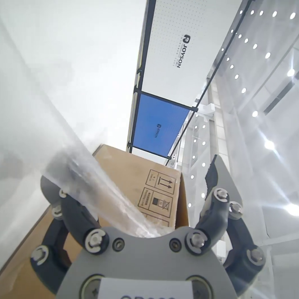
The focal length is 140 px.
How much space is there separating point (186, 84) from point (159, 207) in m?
2.283

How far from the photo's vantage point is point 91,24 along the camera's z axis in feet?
0.427

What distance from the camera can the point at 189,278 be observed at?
0.048 meters

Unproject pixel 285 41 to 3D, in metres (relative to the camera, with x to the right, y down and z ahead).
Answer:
(4.353, -3.471, 3.798)

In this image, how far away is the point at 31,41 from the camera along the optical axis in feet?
0.273

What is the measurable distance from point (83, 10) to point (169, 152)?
3203 mm

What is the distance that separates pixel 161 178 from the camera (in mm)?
246

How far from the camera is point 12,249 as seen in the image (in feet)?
0.400

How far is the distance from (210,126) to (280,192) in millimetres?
4171

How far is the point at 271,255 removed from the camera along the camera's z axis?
3773 millimetres

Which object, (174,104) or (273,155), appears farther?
(273,155)

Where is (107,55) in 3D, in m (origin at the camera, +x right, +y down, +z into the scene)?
(-0.058, -0.130, 0.181)

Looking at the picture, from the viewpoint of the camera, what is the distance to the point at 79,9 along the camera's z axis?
0.359 ft

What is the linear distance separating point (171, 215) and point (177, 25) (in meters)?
2.238

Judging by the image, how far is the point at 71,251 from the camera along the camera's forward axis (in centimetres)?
14.4

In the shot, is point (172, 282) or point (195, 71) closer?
point (172, 282)

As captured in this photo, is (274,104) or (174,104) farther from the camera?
(274,104)

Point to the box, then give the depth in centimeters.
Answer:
[115, 164], 24.4 centimeters
